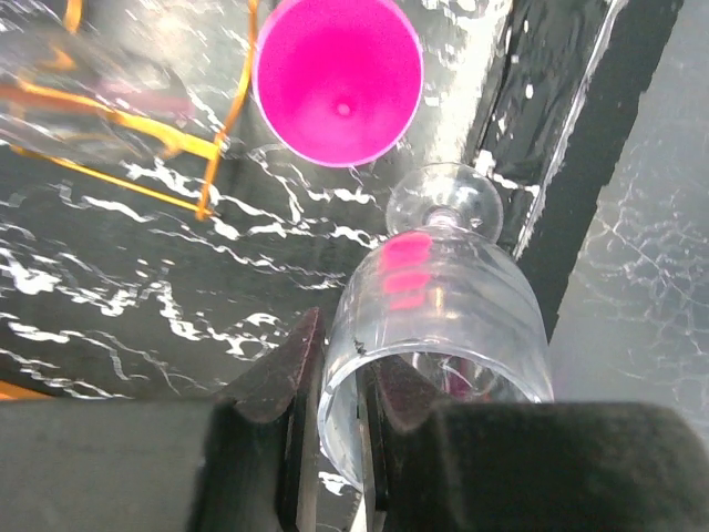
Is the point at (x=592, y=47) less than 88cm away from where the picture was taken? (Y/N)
Y
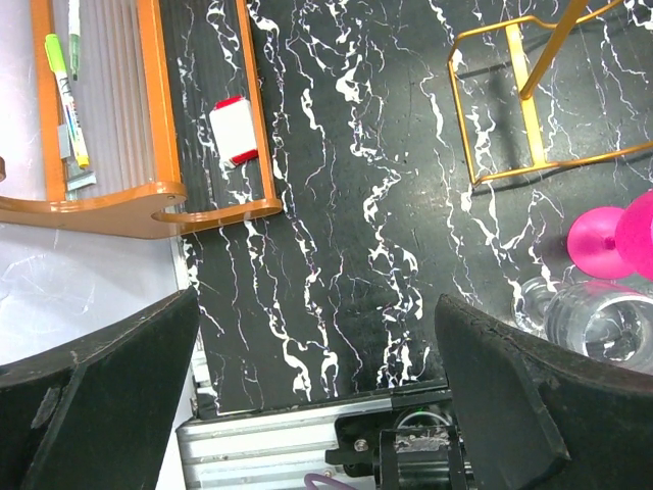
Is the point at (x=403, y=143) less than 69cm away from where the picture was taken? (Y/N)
Y
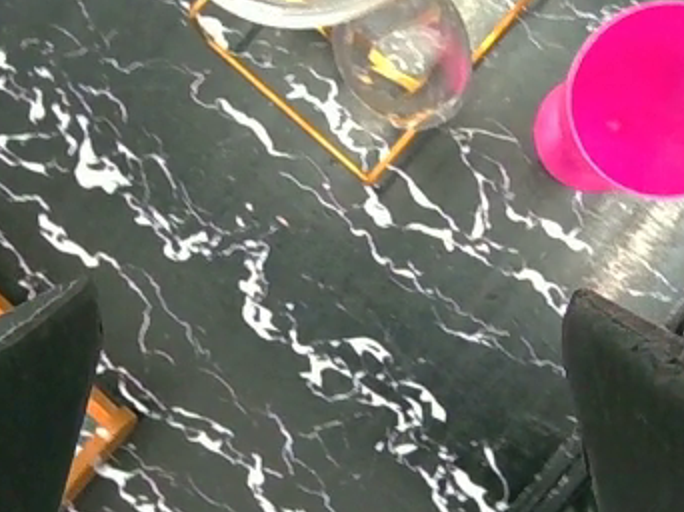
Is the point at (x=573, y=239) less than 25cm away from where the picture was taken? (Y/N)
N
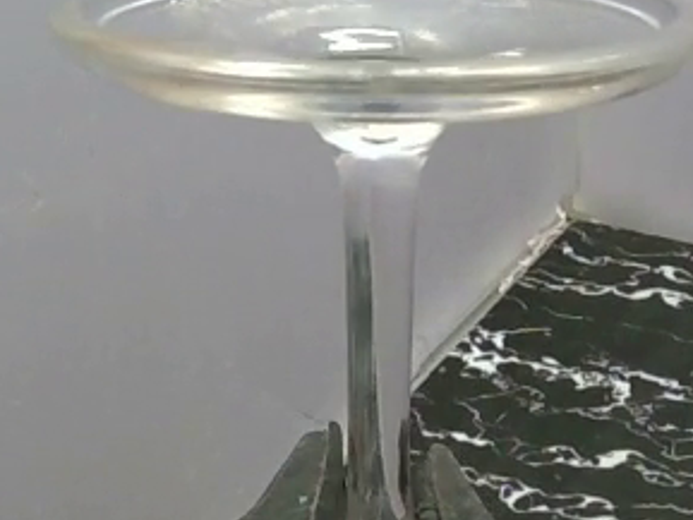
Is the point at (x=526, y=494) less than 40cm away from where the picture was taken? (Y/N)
N
